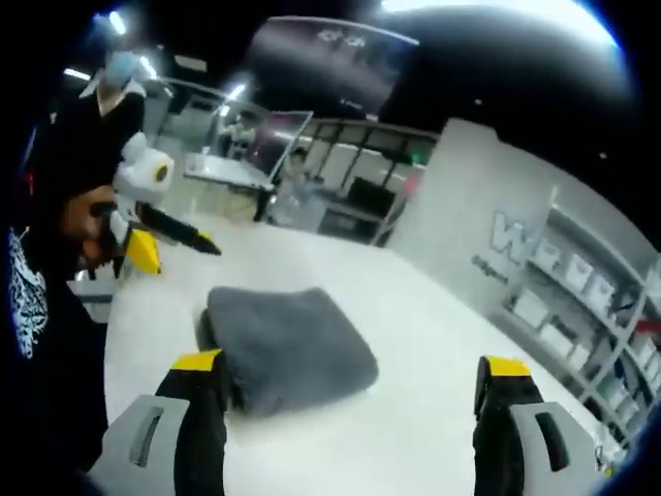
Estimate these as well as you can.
1. How much further away from here is pixel (x=423, y=251) than pixel (x=440, y=348)?
approx. 2.518 m
2. How much further away from here is pixel (x=313, y=364) than pixel (x=302, y=443)?
approx. 0.070 m
3. How much further away from here is pixel (x=358, y=171) than pixel (x=401, y=430)?
approx. 4.164 m
4. What depth does the camera see pixel (x=378, y=421) at?
approx. 0.223 m
